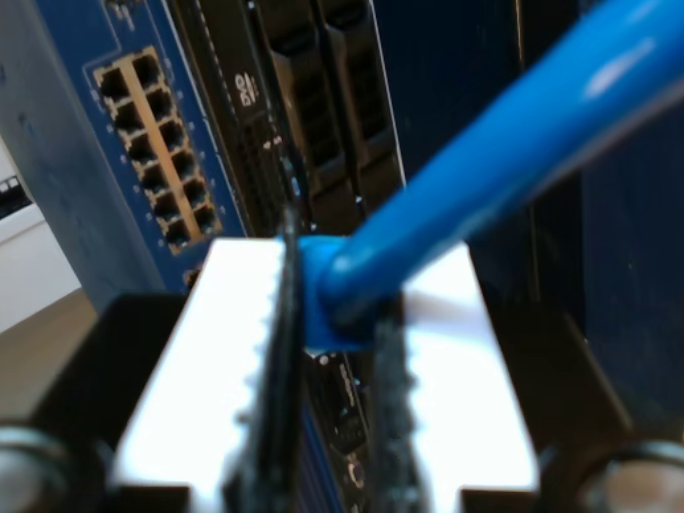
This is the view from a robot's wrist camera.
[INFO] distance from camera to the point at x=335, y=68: 14.1 in
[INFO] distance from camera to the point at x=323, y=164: 14.8 in
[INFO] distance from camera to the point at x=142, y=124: 12.8 in
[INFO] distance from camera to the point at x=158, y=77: 12.6 in
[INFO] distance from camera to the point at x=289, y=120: 14.0 in
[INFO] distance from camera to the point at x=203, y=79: 12.9 in
